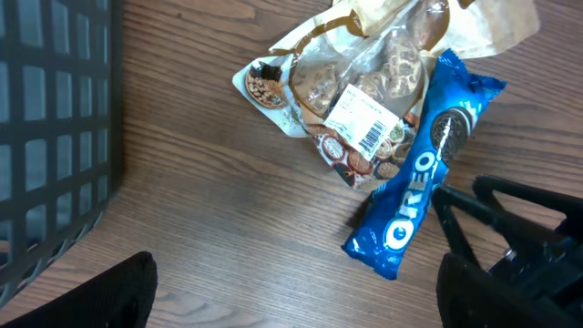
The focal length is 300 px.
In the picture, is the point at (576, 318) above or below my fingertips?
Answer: below
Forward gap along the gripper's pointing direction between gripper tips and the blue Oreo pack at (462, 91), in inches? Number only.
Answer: 6.3
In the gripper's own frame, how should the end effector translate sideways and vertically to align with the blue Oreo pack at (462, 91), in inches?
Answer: right: 5.2; up: 0.9
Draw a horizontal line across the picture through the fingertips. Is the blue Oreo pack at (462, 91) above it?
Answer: yes
